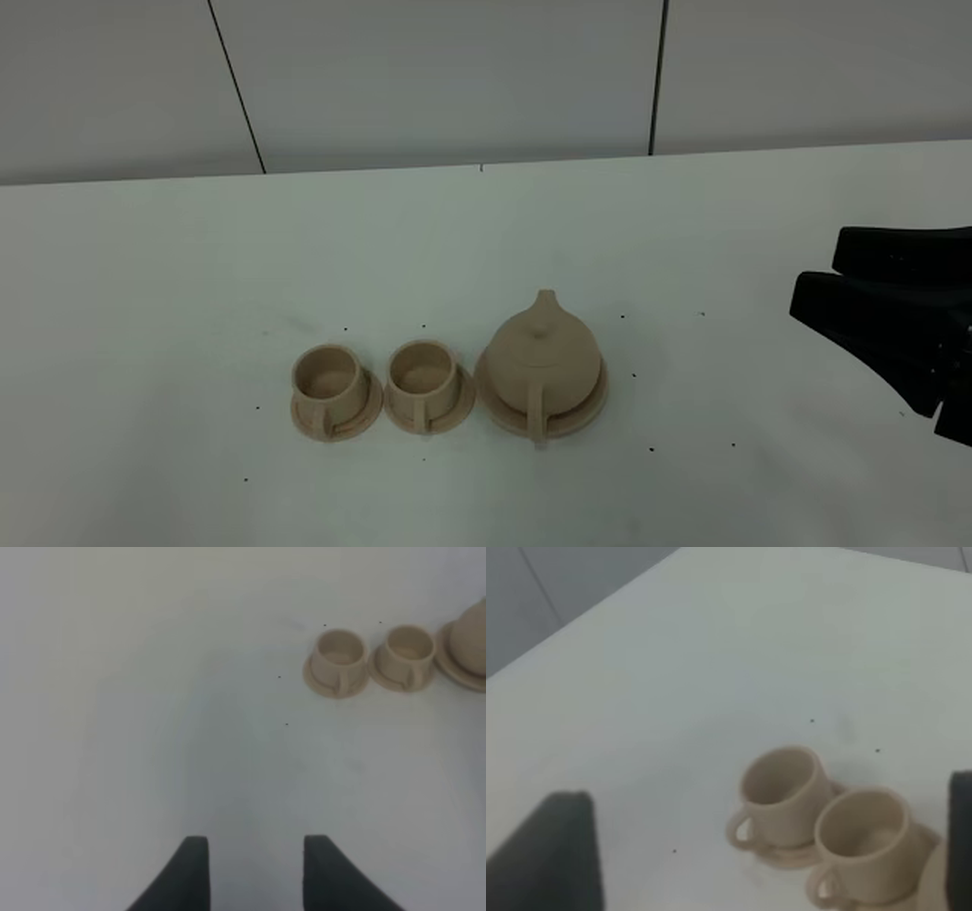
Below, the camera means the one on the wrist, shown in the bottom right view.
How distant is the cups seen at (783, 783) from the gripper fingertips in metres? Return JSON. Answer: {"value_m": 0.428}
